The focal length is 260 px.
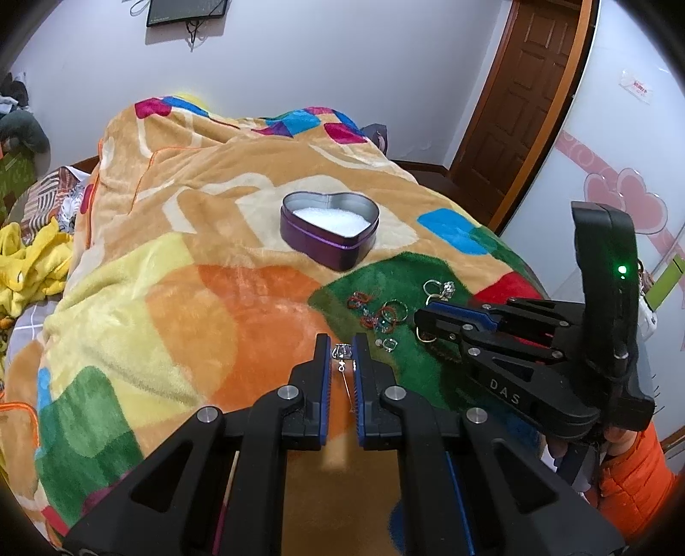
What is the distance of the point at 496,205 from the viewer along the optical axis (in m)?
1.702

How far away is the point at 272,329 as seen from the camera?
0.146 meters

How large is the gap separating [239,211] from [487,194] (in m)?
2.021

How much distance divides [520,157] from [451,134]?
2.213ft

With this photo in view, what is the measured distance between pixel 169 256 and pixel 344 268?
0.486ft

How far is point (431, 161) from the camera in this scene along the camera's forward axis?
203.9cm

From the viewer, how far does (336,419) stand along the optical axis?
0.123 meters

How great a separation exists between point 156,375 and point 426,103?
2081 millimetres

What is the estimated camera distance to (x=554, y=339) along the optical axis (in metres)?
0.127

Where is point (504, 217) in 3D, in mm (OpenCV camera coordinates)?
(788, -285, 1092)

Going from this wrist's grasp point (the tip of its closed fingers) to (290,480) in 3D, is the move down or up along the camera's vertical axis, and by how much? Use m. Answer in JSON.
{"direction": "down", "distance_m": 0.063}

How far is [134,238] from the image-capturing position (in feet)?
0.673

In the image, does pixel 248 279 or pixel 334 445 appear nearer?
pixel 334 445

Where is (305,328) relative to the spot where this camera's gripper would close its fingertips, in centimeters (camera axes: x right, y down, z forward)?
(-2.3, -0.3, 2.6)

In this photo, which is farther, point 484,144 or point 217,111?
point 484,144

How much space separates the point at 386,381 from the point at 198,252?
16.2 cm

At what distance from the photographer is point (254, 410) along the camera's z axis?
67mm

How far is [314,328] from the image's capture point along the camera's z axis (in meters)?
0.161

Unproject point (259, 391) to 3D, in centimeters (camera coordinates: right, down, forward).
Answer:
(-4.2, 5.8, 11.9)

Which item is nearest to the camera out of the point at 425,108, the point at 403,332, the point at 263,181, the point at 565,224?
the point at 403,332

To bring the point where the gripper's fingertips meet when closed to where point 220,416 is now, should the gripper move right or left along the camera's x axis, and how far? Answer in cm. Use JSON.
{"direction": "left", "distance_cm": 3.6}

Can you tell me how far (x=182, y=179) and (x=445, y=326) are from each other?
1.205 ft

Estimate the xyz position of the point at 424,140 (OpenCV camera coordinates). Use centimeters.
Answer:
(64.7, -108.5, 182.7)

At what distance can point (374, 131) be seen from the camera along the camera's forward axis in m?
1.377

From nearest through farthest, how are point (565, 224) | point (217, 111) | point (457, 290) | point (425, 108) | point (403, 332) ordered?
point (403, 332), point (457, 290), point (565, 224), point (217, 111), point (425, 108)

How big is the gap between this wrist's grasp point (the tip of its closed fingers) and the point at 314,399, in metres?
0.055
